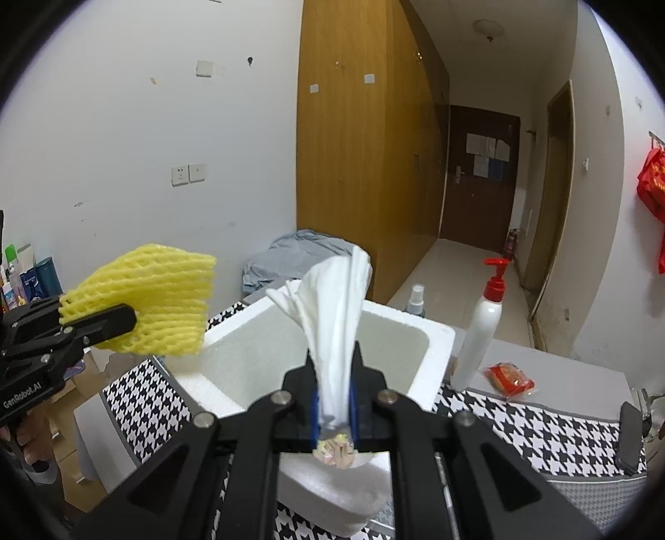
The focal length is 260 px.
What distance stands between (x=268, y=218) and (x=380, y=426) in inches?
58.97

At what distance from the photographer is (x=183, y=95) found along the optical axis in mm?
735

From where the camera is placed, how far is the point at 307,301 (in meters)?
0.139

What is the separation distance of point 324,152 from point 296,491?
1552mm

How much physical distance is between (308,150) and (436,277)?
5.683ft

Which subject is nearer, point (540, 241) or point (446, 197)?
point (540, 241)

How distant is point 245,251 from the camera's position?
4.492 feet

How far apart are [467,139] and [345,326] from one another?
3.851 m

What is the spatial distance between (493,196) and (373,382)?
382.3 cm

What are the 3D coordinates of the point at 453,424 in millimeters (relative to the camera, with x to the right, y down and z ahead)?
(38, 45, 65)

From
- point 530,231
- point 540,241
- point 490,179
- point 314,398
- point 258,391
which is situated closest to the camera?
point 314,398

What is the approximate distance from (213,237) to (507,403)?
1289mm

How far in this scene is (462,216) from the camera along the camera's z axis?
10.807 feet

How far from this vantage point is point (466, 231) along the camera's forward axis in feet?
10.972

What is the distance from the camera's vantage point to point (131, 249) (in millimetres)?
792

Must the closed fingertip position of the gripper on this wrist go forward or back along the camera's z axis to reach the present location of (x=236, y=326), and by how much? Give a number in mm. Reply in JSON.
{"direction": "forward", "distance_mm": 75}

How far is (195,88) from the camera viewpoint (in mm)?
763

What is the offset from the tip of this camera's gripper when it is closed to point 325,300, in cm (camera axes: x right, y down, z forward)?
(-0.5, -2.7, 0.2)

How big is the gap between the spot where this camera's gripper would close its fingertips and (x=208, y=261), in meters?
0.091

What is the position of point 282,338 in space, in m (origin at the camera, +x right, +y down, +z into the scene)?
(-0.054, 0.059, 0.261)

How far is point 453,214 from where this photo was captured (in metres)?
3.363

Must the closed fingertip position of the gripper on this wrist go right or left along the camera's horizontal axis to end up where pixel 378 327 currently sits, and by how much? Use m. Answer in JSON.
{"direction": "right", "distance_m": 0.041}

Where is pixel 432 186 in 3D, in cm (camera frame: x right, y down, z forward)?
(109.0, -105.9, 250.9)

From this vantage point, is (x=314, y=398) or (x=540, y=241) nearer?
(x=314, y=398)

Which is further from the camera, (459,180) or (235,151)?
(459,180)

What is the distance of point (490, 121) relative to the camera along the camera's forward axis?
2.483 meters

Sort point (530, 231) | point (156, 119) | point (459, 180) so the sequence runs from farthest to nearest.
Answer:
point (459, 180)
point (530, 231)
point (156, 119)
